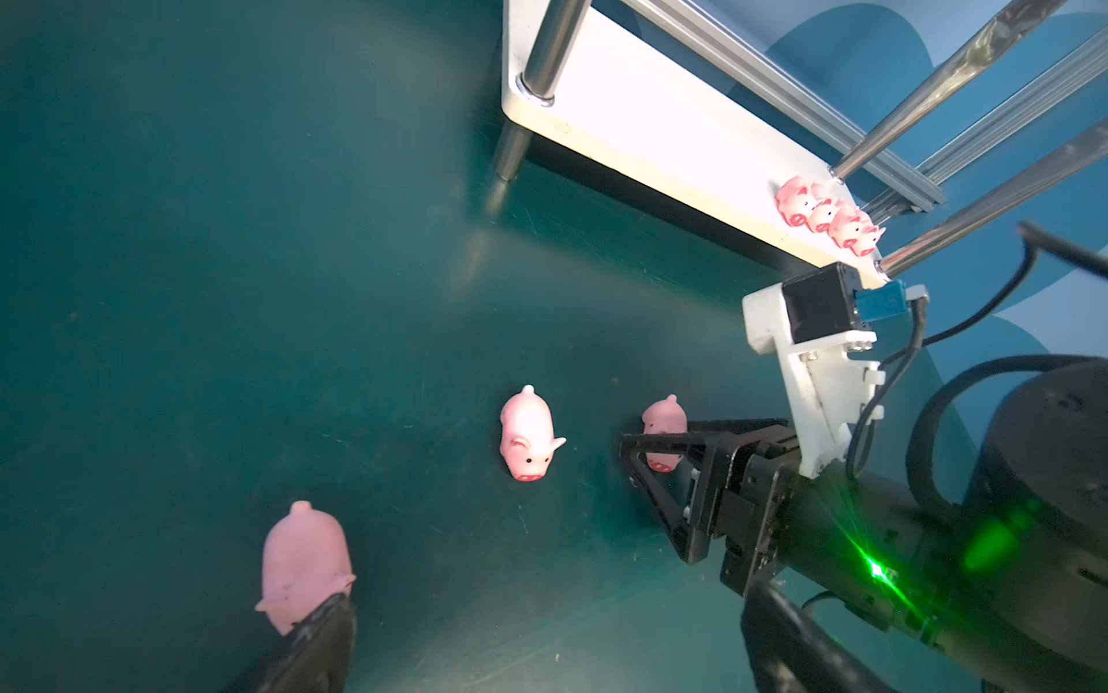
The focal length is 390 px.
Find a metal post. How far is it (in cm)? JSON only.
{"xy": [987, 212], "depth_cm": 37.7}
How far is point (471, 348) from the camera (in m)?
0.25
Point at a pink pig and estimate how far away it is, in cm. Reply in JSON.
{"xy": [528, 443], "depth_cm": 21.2}
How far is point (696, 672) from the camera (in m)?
0.23
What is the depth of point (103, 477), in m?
0.15
